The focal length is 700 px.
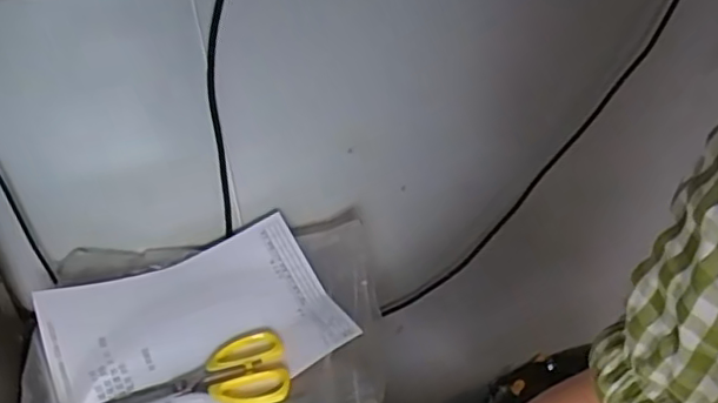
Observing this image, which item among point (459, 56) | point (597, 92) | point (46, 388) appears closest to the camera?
point (46, 388)

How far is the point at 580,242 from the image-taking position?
108.6 centimetres

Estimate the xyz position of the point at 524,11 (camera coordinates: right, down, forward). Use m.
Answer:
(0.205, -0.236, 0.870)

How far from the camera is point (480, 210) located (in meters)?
0.989

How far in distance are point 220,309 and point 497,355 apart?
22.68 inches

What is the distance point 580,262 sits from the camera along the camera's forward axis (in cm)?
110.6

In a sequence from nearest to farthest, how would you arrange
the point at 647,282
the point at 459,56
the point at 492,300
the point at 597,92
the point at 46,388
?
the point at 647,282
the point at 46,388
the point at 459,56
the point at 597,92
the point at 492,300

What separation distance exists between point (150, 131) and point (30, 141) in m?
0.147

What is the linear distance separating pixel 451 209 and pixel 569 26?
0.940ft

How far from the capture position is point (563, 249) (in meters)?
1.076

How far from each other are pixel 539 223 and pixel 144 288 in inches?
22.53

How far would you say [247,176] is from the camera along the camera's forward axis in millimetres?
832

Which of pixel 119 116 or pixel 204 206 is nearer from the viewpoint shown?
pixel 119 116

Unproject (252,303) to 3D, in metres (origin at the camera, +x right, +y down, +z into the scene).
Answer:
(-0.118, 0.114, 0.782)

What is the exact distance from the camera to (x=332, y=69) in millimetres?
803

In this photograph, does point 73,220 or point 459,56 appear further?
point 73,220

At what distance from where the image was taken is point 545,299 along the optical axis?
111.6 centimetres

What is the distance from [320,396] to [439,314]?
0.418 m

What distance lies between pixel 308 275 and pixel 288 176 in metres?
0.129

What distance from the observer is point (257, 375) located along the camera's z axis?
701 mm

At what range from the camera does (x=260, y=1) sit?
70.6cm

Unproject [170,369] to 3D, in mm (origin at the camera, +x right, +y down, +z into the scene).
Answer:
(-195, 174, 725)

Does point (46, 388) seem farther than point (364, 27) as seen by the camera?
No
